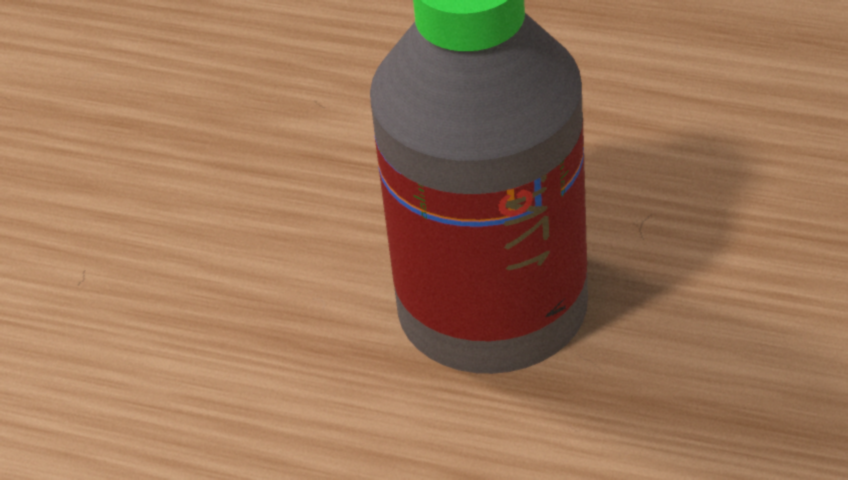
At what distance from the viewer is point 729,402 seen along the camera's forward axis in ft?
1.969

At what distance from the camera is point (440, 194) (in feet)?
1.847

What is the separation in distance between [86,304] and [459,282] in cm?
13.3

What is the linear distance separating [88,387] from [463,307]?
0.396ft

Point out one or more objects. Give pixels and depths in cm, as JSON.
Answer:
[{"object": "bottle", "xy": [483, 185], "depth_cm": 55.8}]

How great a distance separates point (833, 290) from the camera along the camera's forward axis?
0.628 m

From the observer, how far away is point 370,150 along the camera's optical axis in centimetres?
68.7

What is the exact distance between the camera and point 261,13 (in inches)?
29.24

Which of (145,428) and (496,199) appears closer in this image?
(496,199)

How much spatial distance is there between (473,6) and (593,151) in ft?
0.504

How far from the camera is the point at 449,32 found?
0.539 meters

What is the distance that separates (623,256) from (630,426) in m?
0.069

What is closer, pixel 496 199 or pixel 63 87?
pixel 496 199

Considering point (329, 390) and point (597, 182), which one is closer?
point (329, 390)

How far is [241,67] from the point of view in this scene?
72.3cm

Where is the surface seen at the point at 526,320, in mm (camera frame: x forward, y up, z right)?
(600, -24, 30)

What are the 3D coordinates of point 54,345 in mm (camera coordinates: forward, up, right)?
(637, -33, -116)

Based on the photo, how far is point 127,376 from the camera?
2.051ft
